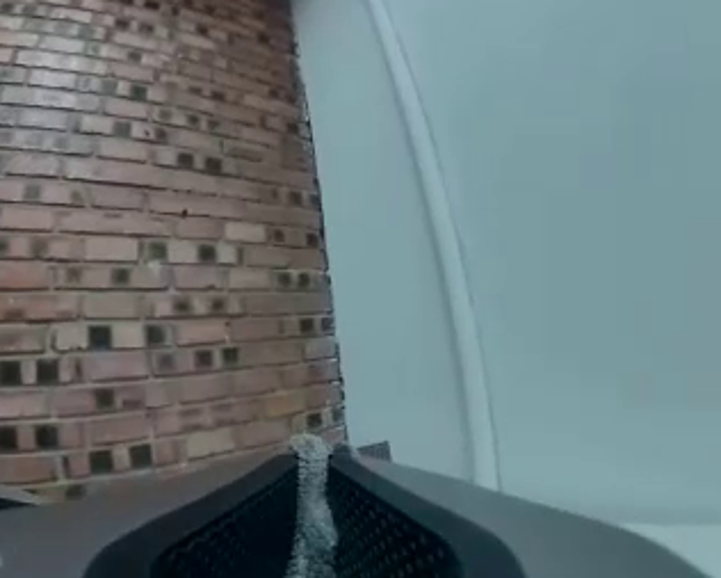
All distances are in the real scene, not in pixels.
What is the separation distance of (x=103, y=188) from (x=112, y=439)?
0.50m

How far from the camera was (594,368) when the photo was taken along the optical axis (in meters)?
0.44

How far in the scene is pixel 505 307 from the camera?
54.8cm

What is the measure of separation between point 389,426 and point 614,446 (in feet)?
1.47

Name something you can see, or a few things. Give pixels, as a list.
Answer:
- cloth [306, 549]

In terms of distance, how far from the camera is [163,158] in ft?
2.22

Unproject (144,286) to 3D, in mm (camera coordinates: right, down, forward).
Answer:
(-429, -4, 606)

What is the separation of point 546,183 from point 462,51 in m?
0.32

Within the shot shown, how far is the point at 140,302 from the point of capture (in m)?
0.59

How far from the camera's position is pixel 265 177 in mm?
851

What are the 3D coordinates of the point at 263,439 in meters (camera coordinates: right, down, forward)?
(-0.211, 0.337, 0.705)

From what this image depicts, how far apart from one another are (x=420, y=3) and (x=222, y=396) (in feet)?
3.20

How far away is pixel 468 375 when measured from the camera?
0.57 m

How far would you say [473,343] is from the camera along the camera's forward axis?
0.57m

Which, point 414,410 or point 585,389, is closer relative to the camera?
point 585,389

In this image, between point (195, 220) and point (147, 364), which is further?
point (195, 220)

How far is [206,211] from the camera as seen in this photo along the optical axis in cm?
72.5
